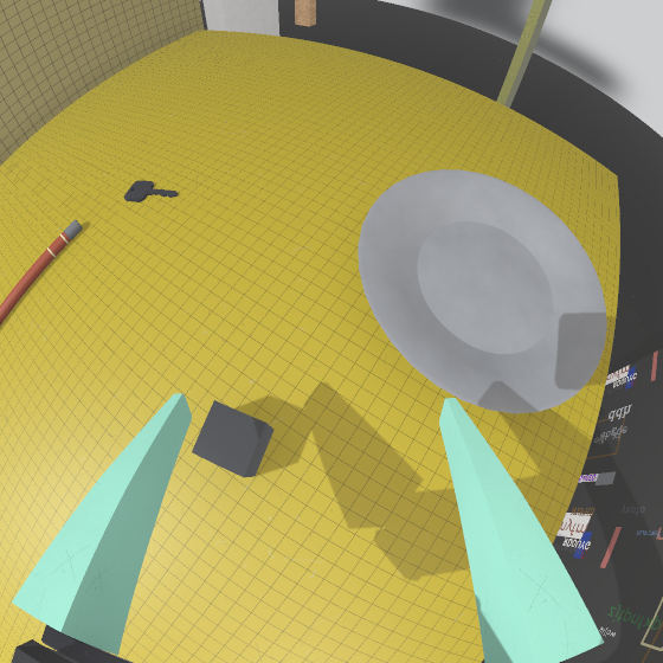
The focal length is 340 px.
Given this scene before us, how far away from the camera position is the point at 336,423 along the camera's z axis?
18.1cm

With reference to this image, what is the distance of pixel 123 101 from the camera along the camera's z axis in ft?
1.057

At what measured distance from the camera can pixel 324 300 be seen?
0.689ft

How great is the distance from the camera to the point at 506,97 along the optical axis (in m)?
0.937

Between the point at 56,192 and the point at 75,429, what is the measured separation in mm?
254

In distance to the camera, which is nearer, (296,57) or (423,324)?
(423,324)

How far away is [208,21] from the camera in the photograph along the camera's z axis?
1.497 m

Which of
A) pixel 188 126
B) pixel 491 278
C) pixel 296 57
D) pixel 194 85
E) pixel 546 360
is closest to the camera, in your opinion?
pixel 546 360

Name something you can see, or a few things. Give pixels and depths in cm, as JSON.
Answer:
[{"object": "plate", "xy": [483, 290], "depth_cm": 21.3}, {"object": "cube", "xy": [233, 439], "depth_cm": 14.9}, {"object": "marker", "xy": [38, 268], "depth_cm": 20.7}, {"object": "key", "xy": [146, 190], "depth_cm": 24.4}]

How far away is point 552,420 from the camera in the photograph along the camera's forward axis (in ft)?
0.599

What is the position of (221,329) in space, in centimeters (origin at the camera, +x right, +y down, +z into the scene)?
(-6.6, -0.1, 20.0)

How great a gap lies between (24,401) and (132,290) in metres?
0.120

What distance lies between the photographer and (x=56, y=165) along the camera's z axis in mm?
273

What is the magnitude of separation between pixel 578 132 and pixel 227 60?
260.2 centimetres

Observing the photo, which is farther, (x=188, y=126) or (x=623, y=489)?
(x=623, y=489)

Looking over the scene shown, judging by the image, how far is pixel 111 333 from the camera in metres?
0.197

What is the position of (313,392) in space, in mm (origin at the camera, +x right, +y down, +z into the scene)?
(-10, 34, 187)

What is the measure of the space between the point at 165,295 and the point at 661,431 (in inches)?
27.09
